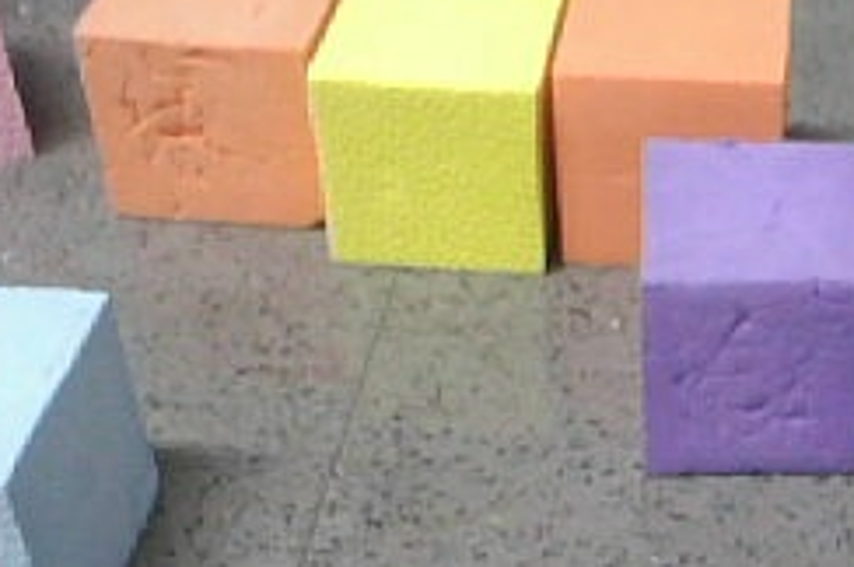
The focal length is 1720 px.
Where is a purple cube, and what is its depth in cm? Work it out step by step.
Location: (768, 239)
Edge pixels: (776, 145), (776, 470)
Apparent size = 470 - 145 = 325 px
Real size ≈ 7.8 cm
Depth = focal length · real size / apparent size = 1720 · 7.8 / 325 = 41.3 cm
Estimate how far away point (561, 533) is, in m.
0.398
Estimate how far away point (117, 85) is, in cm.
46.5
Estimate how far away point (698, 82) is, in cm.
43.7
